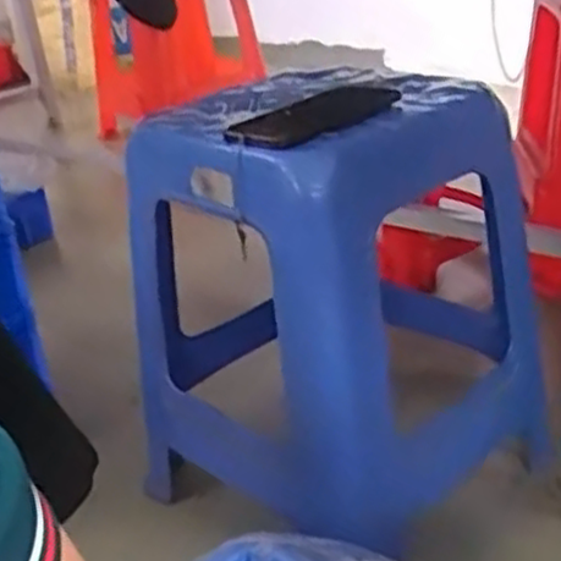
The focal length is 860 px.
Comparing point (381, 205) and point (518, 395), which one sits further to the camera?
point (518, 395)

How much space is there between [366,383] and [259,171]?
0.666 feet

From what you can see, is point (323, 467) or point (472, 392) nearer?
point (323, 467)

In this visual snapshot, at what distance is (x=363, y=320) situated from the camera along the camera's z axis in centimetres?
71.8

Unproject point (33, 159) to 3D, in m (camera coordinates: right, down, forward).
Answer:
(-0.493, -0.242, 1.762)

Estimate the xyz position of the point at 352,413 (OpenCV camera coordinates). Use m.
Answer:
(0.064, 0.118, 0.753)

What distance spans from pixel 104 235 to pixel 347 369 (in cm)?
116.6

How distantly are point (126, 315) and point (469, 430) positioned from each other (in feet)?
3.305

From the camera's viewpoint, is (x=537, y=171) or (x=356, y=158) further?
(x=537, y=171)

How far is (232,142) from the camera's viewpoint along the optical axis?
0.725 metres

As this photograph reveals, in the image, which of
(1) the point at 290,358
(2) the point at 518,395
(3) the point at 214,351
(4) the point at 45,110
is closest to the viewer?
(1) the point at 290,358

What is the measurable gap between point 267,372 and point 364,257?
1.975 ft

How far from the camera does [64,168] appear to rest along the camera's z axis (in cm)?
178.1

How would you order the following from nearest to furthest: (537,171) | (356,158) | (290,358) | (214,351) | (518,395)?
(356,158) → (290,358) → (518,395) → (214,351) → (537,171)

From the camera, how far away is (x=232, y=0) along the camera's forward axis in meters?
2.453

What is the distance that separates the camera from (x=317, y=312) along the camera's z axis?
730 mm

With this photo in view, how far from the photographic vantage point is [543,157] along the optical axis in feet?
4.564

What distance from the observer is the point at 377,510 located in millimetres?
788

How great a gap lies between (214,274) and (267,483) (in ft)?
2.288

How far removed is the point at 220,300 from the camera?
1527 mm

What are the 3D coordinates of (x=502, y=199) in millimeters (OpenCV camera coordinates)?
(210, -76, 800)

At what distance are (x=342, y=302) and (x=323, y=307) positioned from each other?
1.9 centimetres

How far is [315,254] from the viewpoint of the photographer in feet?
2.310
